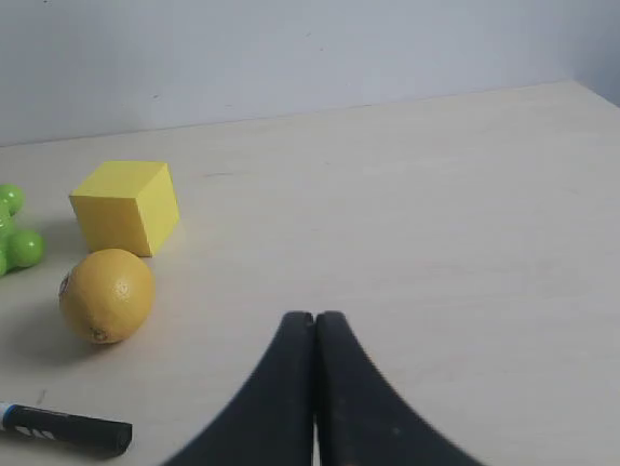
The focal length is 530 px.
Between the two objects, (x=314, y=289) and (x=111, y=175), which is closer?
(x=314, y=289)

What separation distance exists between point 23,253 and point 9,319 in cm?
6.0

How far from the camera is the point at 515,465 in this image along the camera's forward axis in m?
0.28

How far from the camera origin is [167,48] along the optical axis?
60.7 cm

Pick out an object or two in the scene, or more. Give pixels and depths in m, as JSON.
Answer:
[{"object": "lemon", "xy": [107, 294], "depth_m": 0.340}, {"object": "yellow cube", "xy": [125, 205], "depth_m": 0.423}]

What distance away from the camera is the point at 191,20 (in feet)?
1.93

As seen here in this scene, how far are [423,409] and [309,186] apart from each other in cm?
26.5

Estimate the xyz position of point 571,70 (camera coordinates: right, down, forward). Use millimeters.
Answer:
(336, -208, 679)

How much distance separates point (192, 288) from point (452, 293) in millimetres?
194

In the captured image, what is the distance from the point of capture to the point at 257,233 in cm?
46.6

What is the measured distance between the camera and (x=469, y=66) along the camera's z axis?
25.98 inches

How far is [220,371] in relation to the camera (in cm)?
34.5

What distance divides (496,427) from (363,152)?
1.100 ft

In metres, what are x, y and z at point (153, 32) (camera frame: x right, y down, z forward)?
(-0.177, -0.227, 0.595)

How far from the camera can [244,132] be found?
0.64 meters

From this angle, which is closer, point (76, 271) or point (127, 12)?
point (76, 271)

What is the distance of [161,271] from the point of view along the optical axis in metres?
0.43

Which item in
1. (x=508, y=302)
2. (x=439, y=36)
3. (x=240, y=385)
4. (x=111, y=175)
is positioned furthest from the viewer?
(x=439, y=36)
